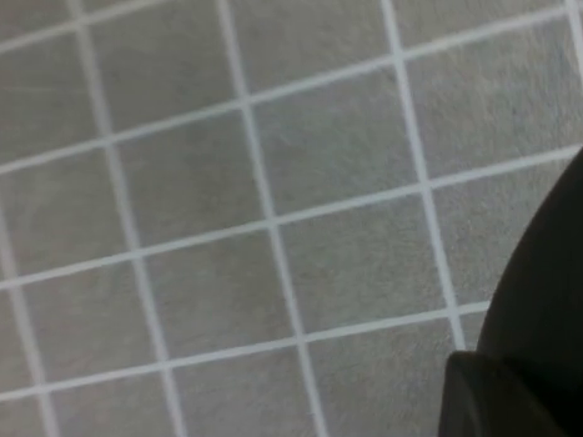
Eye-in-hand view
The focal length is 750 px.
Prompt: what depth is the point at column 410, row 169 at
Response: 0.23 m

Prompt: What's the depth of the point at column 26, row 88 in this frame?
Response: 0.26 m

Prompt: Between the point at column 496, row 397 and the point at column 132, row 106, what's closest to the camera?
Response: The point at column 496, row 397

